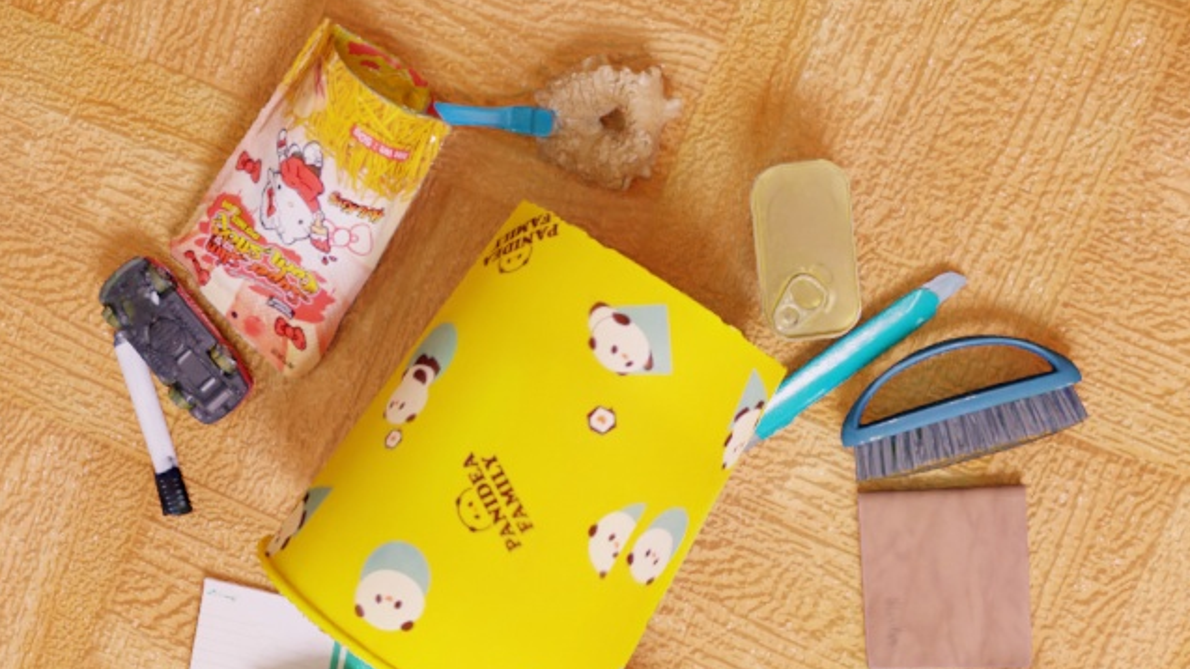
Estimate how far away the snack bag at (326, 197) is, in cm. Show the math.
Edges: (399, 59), (226, 327)
True size across the view: about 20.1 cm
Size in the image = sqrt((399 - 226)^2 + (327 - 59)^2) = 319 px
Focal length: about 1710 px
Depth = focal length * true size / size in the image = 1710 * 20.1 / 319 = 107.7 cm
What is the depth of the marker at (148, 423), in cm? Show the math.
Edges: (121, 332), (176, 516)
True size across the view: about 12.9 cm
Size in the image = sqrt((176 - 121)^2 + (516 - 332)^2) = 192 px
Depth = focal length * true size / size in the image = 1710 * 12.9 / 192 = 114.9 cm
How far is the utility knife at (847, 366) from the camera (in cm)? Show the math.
Edges: (754, 430), (961, 275)
True size across the view: about 15.8 cm
Size in the image = sqrt((961 - 754)^2 + (430 - 275)^2) = 259 px
Depth = focal length * true size / size in the image = 1710 * 15.8 / 259 = 104.3 cm
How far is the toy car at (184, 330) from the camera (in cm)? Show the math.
Edges: (117, 270), (234, 409)
True size across the view: about 12.0 cm
Size in the image = sqrt((234 - 117)^2 + (409 - 270)^2) = 182 px
Depth = focal length * true size / size in the image = 1710 * 12.0 / 182 = 112.7 cm
